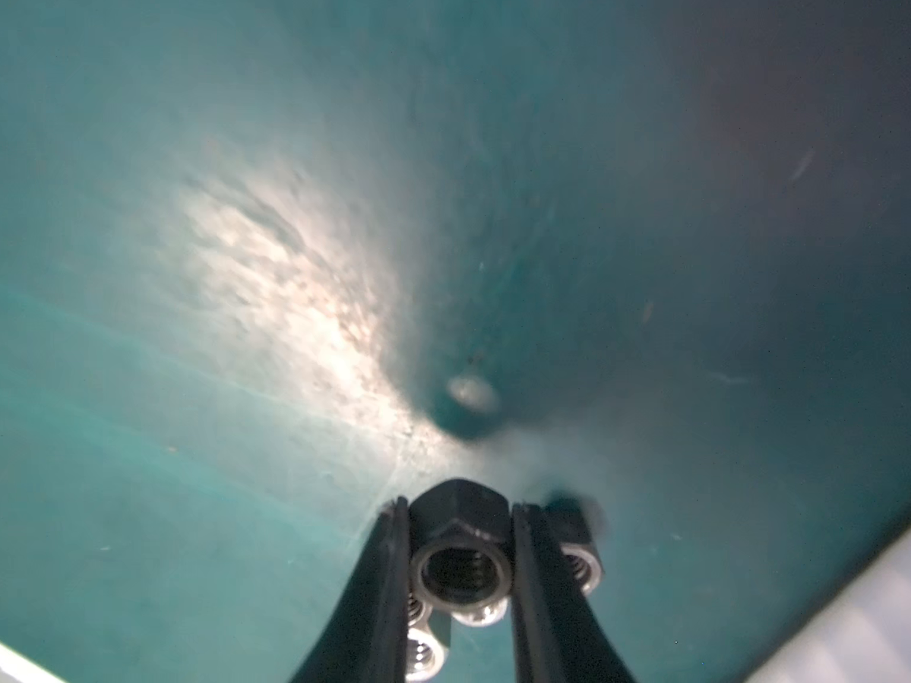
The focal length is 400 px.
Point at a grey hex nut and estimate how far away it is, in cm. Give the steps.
Pixel: (458, 515)
Edges: (460, 478), (461, 612)
Apparent span = √((461 - 460)² + (612 - 478)²) = 134 px
Actual span ≈ 2.9 cm
Distance from the camera = focal length × actual span / apparent span = 400 × 2.9 / 134 = 8.7 cm
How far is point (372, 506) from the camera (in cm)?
12.2
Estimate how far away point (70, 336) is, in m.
0.106
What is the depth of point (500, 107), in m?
0.088
